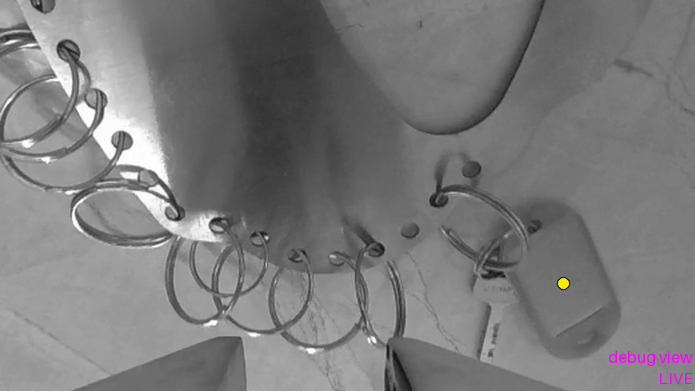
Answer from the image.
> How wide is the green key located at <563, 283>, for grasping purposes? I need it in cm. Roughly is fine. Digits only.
2
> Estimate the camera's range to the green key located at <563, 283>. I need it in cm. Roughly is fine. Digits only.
12
